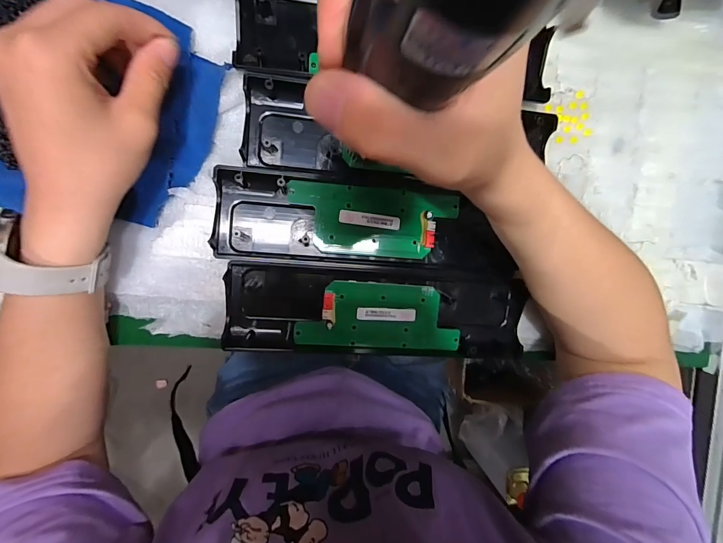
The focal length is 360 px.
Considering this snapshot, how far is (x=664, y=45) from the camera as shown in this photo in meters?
0.320

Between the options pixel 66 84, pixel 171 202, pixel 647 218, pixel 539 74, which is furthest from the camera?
pixel 647 218

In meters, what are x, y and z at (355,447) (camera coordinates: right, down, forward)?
(-0.005, 0.152, 0.307)

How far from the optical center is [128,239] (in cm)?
27.1

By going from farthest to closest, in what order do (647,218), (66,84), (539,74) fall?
(647,218) → (539,74) → (66,84)

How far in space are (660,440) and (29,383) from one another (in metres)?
0.411

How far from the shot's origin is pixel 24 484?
24.1cm

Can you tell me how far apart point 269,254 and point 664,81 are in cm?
38.2

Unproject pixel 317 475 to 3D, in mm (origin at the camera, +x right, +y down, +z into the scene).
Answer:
(-35, 164, 286)

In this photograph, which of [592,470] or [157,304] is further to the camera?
[157,304]

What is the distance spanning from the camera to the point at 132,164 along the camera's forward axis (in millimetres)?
206

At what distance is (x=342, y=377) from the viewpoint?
0.433 meters

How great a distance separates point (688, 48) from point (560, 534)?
413mm

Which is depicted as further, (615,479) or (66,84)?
(615,479)

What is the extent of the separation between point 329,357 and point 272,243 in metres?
0.229

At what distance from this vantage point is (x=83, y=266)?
213 mm

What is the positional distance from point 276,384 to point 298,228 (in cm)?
24.8

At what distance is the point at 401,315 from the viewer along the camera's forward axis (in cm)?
29.5

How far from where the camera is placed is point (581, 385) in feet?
0.856

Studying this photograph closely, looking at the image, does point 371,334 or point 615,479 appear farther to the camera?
point 371,334

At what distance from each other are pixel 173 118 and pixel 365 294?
0.195 metres

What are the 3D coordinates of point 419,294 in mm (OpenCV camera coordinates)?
(48, 19, 295)

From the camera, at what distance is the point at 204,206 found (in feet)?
0.904
